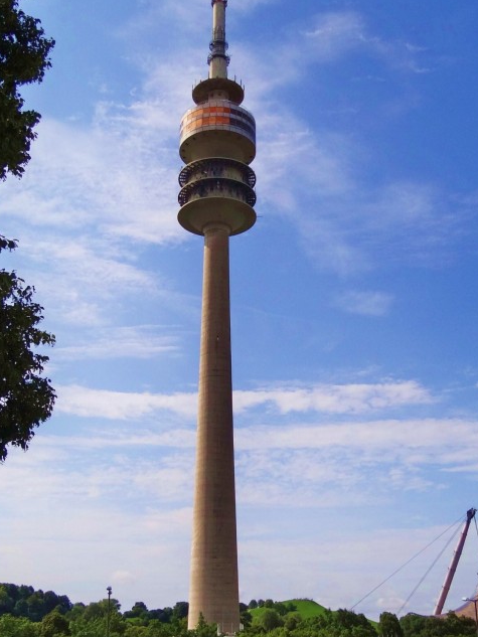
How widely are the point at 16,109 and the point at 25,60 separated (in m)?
0.81

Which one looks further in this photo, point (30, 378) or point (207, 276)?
point (207, 276)

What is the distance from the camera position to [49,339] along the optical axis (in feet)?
35.1

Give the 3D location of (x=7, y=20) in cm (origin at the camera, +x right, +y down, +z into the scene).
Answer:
(-290, -372, 1022)

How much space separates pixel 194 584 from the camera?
63.3 metres

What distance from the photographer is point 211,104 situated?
78451 millimetres

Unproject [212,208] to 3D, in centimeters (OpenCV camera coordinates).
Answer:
(-242, -998, 7422)

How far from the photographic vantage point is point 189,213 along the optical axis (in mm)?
75707

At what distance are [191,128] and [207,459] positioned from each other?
107ft

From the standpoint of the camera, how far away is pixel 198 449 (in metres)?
65.6

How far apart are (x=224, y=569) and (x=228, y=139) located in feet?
130

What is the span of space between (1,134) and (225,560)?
5790 cm

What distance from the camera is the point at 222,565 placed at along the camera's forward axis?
62812 mm

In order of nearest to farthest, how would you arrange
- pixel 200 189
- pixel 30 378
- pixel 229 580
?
1. pixel 30 378
2. pixel 229 580
3. pixel 200 189

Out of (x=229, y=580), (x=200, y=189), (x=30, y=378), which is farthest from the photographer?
(x=200, y=189)

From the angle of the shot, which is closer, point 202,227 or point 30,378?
point 30,378

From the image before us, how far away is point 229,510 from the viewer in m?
64.1

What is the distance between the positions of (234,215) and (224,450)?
22728 millimetres

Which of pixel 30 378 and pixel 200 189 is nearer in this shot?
pixel 30 378

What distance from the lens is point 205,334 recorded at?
6848 cm

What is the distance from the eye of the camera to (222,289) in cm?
7006

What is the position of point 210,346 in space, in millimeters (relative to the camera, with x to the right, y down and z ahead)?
(-2397, 2413, 67808)

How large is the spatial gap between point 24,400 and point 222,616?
56.3 meters
